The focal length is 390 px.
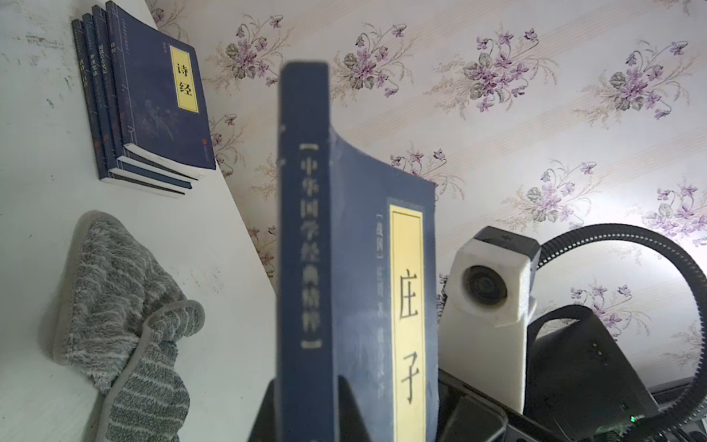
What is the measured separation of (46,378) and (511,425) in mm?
298

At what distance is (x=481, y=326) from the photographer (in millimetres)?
212

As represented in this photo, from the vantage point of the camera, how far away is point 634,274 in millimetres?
766

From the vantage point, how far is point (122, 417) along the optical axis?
30.2 cm

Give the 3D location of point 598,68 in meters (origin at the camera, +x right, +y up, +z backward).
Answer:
(0.405, 0.243, -0.674)

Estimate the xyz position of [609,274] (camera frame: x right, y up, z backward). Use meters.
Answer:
(0.455, -0.084, -0.768)

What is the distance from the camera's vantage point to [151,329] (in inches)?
13.39

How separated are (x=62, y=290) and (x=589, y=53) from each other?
792 mm

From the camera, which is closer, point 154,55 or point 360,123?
point 154,55

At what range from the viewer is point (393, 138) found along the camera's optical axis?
0.710 meters

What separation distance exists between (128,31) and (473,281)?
44.5 cm

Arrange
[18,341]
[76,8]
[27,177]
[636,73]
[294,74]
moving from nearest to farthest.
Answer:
1. [294,74]
2. [18,341]
3. [27,177]
4. [76,8]
5. [636,73]

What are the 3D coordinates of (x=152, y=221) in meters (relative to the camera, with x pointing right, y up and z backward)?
(-0.233, 0.000, -0.425)

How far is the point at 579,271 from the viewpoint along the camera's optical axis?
769 millimetres

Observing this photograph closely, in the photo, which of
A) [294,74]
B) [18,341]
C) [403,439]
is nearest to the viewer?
[294,74]

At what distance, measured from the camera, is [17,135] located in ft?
0.938

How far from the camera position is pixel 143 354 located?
0.314 metres

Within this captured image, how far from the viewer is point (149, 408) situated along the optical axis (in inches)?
12.53

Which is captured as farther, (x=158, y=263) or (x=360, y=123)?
(x=360, y=123)

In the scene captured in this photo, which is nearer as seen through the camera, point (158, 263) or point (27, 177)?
point (27, 177)

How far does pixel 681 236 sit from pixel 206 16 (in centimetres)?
91.7

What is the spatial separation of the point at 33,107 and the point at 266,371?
42.9 cm

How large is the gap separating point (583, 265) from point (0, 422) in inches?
32.62
